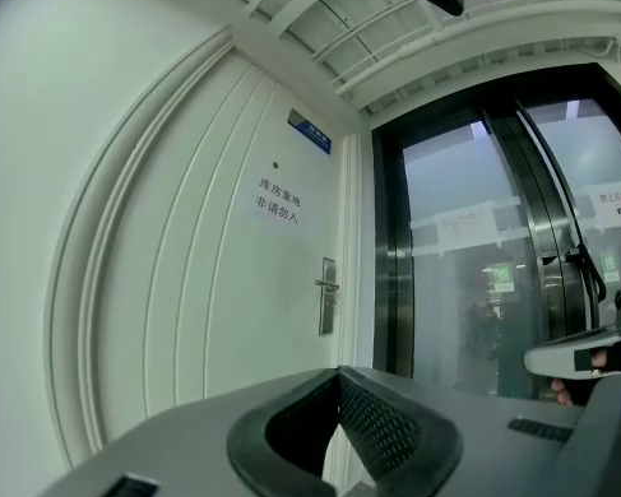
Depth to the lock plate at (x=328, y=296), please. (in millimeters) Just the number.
806
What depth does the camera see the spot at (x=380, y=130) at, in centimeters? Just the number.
139.5
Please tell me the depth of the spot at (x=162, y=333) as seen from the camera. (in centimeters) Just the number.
40.5
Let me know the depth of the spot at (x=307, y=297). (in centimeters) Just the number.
74.3
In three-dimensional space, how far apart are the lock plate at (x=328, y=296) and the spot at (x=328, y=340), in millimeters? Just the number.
196
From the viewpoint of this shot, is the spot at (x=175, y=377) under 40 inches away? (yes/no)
Yes.
